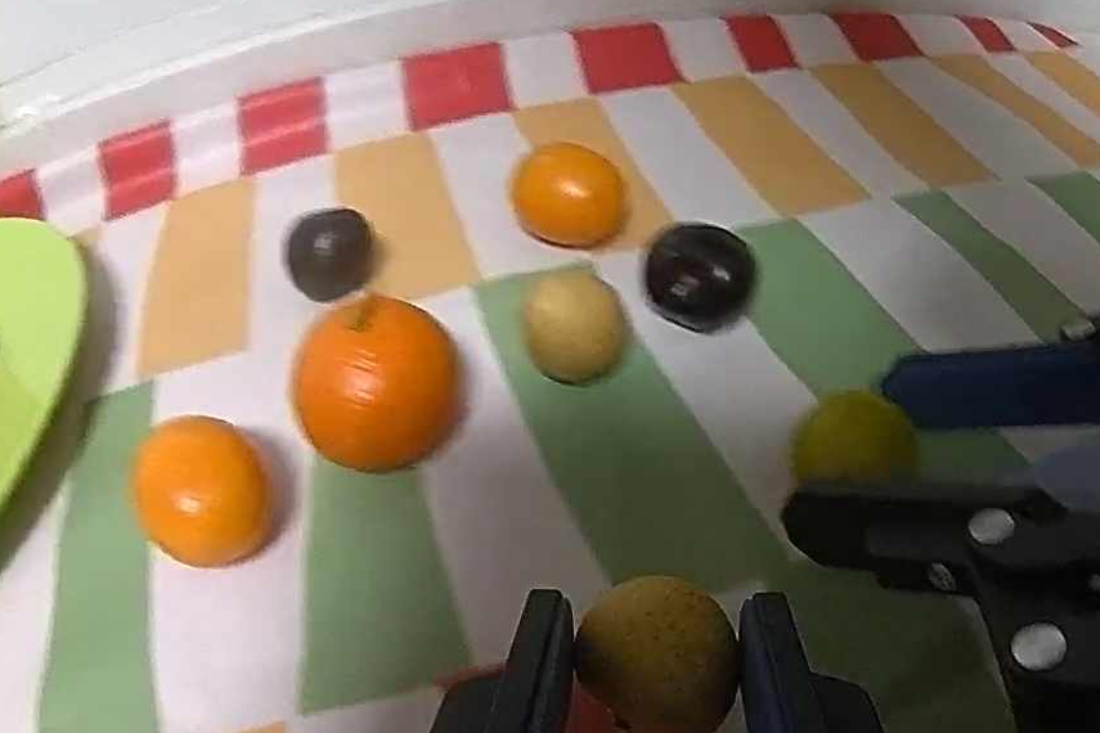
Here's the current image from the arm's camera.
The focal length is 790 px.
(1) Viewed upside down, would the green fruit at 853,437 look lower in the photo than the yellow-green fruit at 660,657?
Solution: yes
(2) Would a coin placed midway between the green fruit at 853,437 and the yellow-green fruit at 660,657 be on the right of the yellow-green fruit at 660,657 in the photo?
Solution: yes
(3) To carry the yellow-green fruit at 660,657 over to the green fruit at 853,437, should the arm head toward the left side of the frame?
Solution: no
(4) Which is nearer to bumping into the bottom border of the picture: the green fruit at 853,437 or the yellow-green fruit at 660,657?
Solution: the yellow-green fruit
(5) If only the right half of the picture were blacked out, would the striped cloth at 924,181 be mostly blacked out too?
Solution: yes
